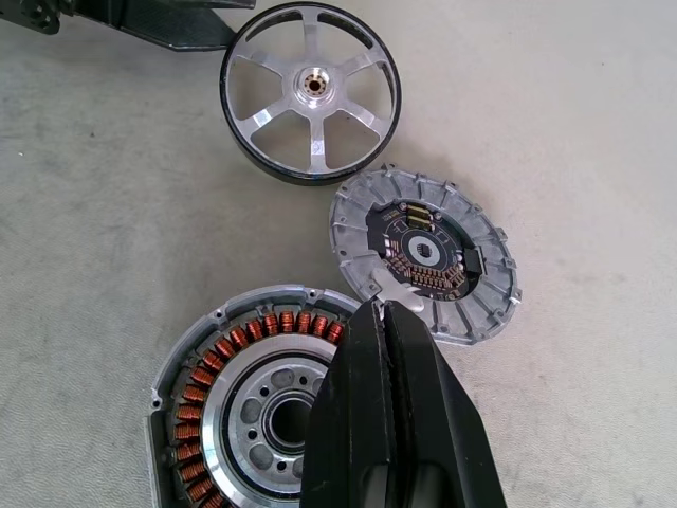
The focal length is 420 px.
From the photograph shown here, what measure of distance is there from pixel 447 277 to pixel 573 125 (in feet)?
0.511

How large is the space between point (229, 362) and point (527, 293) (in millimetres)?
143

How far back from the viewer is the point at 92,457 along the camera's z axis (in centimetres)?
13.8

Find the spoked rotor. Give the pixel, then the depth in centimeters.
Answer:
(312,92), 20.7 centimeters

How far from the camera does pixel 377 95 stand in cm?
23.0

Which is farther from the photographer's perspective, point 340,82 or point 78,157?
point 340,82

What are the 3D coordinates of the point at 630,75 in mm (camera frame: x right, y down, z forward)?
(211, -123, 291)

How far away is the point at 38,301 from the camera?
6.04 inches

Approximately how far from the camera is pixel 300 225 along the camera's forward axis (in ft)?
0.622

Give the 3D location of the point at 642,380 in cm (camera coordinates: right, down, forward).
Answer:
(14.8, 6.2, 19.5)

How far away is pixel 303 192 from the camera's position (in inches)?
7.74

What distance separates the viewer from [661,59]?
306mm

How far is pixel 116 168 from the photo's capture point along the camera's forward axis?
180 mm

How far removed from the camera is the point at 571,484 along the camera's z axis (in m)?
0.169

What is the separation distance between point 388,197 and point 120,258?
0.115 metres

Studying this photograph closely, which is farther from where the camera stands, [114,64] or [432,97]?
[432,97]

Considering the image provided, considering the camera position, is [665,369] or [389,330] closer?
[389,330]

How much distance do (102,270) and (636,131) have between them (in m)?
0.318
